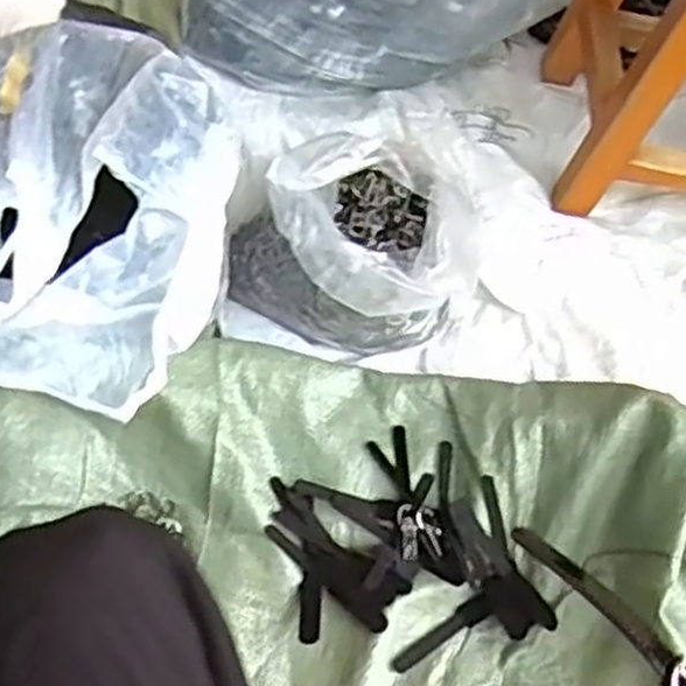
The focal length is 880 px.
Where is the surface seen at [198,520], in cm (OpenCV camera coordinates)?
(-11.8, 14.5, 72.2)

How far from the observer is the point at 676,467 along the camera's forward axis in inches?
26.97

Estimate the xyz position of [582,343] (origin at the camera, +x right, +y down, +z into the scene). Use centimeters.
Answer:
(23.0, 0.0, 85.3)

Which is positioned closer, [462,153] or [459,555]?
[459,555]

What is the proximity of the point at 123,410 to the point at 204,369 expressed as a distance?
0.269ft

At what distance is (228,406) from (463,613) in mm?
254

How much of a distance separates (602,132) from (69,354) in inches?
20.92

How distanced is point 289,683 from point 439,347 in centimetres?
32.7

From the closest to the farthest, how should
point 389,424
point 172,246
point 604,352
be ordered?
point 172,246, point 389,424, point 604,352

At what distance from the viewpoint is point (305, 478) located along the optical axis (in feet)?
2.414

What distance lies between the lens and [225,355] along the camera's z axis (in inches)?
28.94

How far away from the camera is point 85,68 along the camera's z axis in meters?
0.725

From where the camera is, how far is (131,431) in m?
0.717

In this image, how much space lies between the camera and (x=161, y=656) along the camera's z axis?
1.217 feet

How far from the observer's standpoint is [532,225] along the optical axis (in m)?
0.879

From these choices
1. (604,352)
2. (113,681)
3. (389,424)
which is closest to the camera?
(113,681)

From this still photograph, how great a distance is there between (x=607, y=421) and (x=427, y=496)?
0.157m

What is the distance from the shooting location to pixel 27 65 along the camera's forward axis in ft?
2.327

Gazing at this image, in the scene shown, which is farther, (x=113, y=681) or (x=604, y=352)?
(x=604, y=352)

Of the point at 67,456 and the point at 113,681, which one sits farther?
the point at 67,456

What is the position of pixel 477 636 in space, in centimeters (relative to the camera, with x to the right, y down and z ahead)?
(10.8, 23.6, 72.4)

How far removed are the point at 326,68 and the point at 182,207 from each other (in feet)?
1.002

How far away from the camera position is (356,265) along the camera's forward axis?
691 mm
